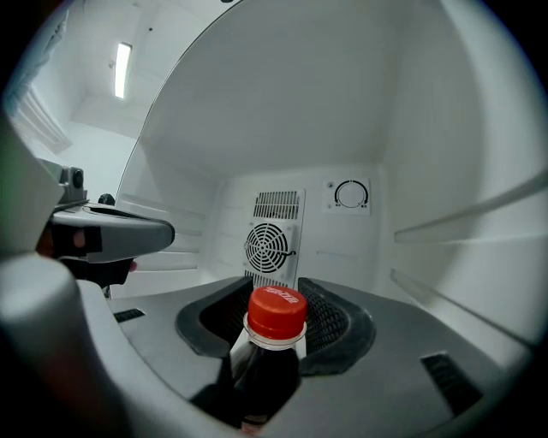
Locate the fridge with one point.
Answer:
(411, 171)

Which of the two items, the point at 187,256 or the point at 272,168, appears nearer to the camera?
the point at 272,168

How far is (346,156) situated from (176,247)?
349mm

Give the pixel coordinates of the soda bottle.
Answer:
[266,368]

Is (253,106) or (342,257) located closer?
(253,106)

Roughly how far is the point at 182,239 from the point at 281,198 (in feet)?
0.74

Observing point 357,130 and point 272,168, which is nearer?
point 357,130

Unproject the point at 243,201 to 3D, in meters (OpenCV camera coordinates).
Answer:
(-0.068, -0.026, 0.268)

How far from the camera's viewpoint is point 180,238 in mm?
237

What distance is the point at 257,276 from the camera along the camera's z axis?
214 mm

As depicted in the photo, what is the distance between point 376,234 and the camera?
0.15 metres

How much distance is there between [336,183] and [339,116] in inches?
4.10

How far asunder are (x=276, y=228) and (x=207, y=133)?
17.4cm

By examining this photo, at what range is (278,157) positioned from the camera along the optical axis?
0.19 metres

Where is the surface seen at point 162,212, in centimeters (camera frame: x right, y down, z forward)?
(-21.9, -0.2, 20.3)

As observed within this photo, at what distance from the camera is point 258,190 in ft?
0.84

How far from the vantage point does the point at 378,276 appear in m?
0.13

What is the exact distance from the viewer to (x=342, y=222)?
17.2 cm

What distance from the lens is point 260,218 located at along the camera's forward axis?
0.783 ft

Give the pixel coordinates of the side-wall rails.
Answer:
[461,223]
